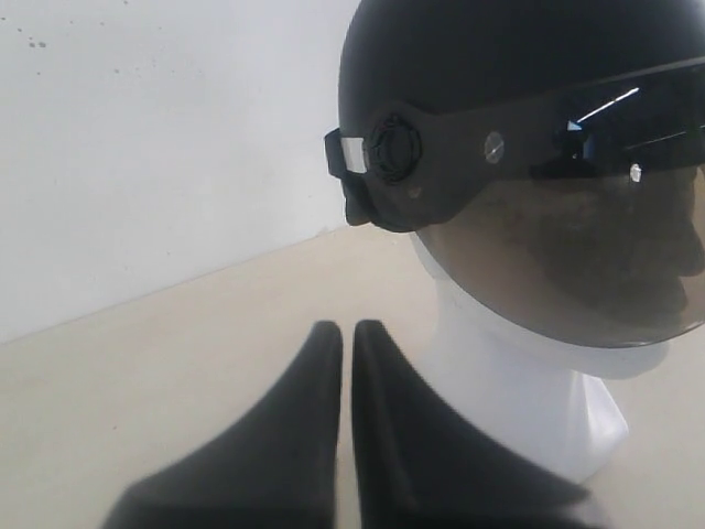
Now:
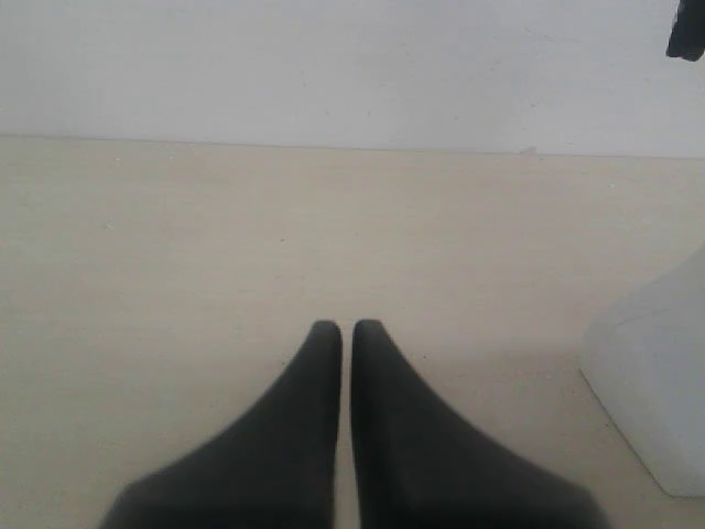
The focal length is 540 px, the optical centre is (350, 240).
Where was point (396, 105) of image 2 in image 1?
[189, 239]
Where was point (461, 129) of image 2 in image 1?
[256, 236]
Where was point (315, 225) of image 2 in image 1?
[144, 395]
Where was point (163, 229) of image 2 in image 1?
out of view
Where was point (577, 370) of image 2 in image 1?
hidden
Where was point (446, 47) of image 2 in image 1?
[215, 179]
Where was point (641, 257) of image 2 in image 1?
[425, 308]
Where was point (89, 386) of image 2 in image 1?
out of view
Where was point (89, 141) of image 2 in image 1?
out of view
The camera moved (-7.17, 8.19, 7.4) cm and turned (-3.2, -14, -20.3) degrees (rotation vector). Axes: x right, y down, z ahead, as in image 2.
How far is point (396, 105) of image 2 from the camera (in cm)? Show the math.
Match in image 1: (189, 239)
Lens distortion: small
Corrected for the turn = (189, 239) rotated by (3.2, 14, 20.3) degrees = (338, 179)
Parallax in y = 179 - 105 = 74 px
Pixels from centre = 179 - 240 = -61 px
Depth = (focal length × move down - pixels from centre × move ahead) / parallax = (540 × 8.19 - (-61) × 7.4) / 74 = (4422.6 - (-451.4)) / 74 = 4874 / 74 = 65.9 cm
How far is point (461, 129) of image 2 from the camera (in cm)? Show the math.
Match in image 1: (256, 236)
Lens distortion: small
Corrected for the turn = (256, 236) rotated by (3.2, 14, 20.3) degrees = (399, 197)
Parallax in y = 197 - 129 = 68 px
Pixels from centre = 197 - 240 = -43 px
Depth = (focal length × move down - pixels from centre × move ahead) / parallax = (540 × 8.19 - (-43) × 7.4) / 68 = (4422.6 - (-318.2)) / 68 = 4740.8 / 68 = 69.7 cm
